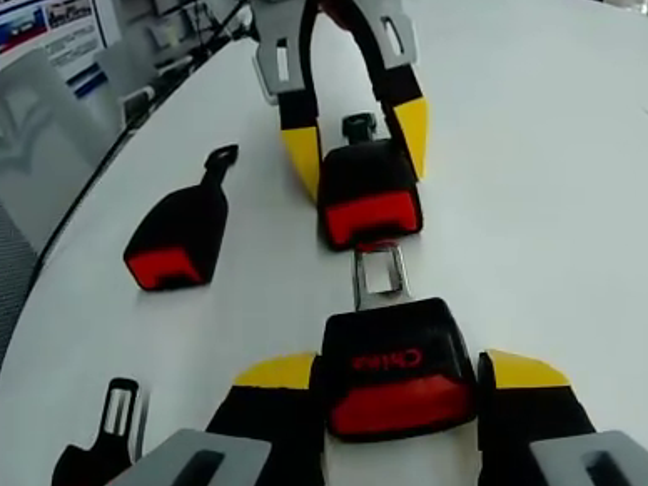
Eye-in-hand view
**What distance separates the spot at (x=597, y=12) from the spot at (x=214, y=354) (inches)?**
39.6 inches

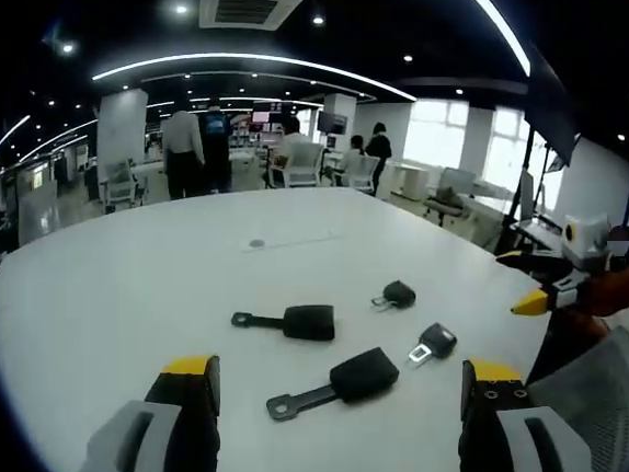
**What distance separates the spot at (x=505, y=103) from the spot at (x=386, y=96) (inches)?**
136.7 inches

